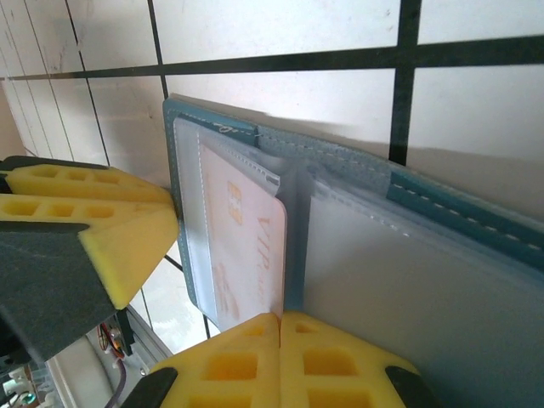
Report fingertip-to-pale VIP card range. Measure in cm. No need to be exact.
Around 3 cm to the pale VIP card.
